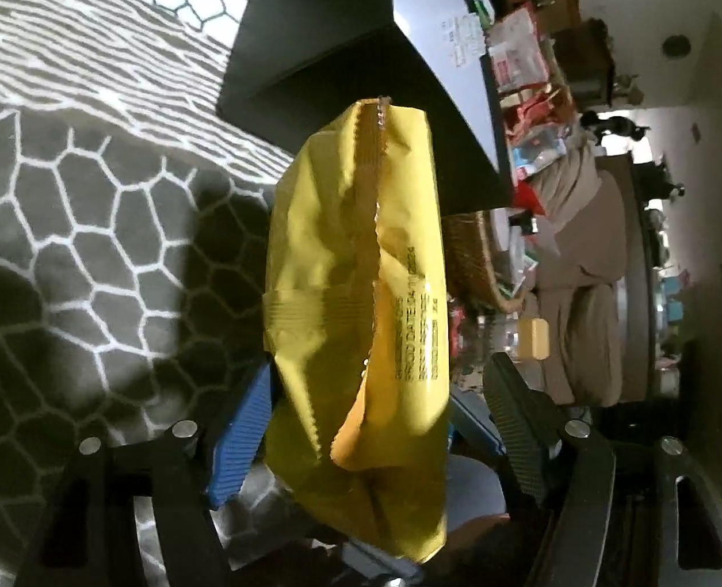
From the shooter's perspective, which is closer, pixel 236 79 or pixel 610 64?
pixel 236 79

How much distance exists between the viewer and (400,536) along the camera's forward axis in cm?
9.7

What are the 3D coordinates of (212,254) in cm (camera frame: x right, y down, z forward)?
(-8.2, -2.1, 18.3)

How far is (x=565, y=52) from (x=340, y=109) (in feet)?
8.395

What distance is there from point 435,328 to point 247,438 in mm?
62

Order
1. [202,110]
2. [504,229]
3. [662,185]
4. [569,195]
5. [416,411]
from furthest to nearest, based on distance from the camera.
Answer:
1. [662,185]
2. [569,195]
3. [504,229]
4. [202,110]
5. [416,411]

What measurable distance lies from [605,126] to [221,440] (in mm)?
3561

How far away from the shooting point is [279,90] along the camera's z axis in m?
0.162

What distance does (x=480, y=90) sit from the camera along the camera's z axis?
36.4 centimetres

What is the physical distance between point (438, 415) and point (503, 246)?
422 mm

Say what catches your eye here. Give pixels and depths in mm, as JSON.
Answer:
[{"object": "black box", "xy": [338, 26], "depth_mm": 131}, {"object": "snack bag", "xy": [356, 308], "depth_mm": 106}]

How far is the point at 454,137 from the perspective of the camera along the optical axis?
0.684ft

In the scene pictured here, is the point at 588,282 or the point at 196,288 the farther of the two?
the point at 588,282

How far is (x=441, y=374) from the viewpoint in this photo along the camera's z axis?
0.334 feet

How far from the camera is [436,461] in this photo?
0.097m

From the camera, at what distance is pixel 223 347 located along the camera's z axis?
0.186 m

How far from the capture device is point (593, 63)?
1.658 meters

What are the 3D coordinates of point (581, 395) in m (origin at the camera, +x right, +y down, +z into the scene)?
(1.082, 0.529, 1.472)
